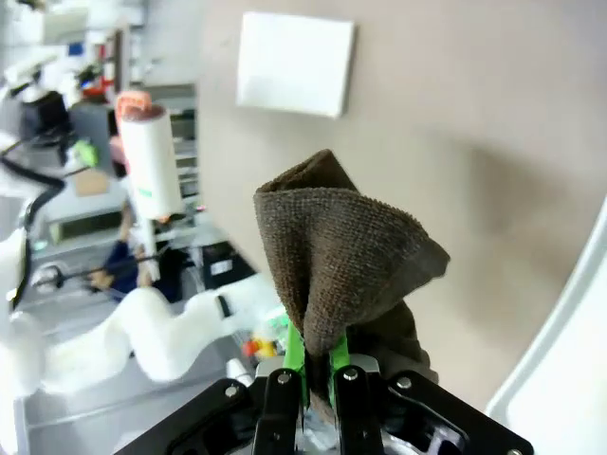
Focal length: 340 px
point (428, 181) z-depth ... 30.0 centimeters.
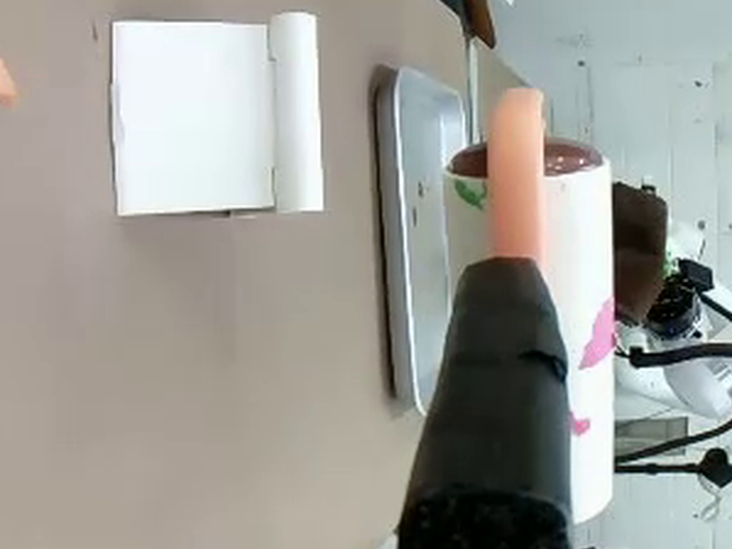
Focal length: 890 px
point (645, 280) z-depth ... 99.7 centimeters.
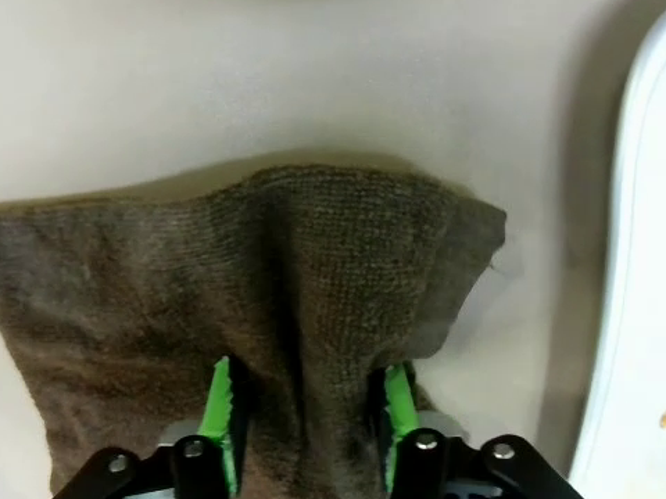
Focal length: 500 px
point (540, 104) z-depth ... 13.2 centimeters.
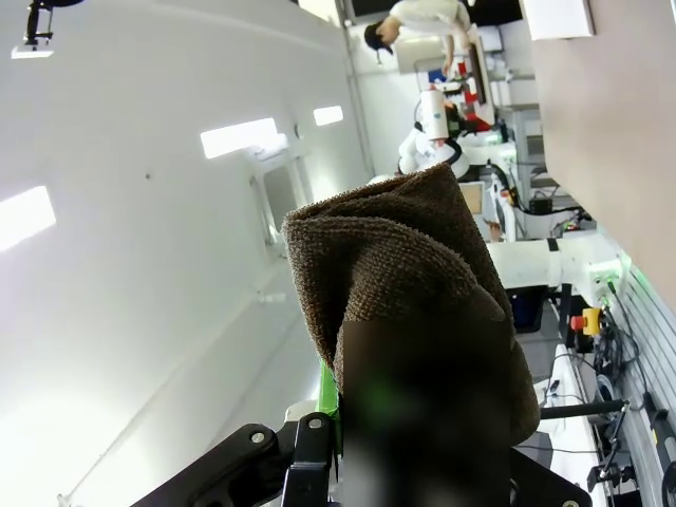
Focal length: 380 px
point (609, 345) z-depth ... 77.3 centimeters.
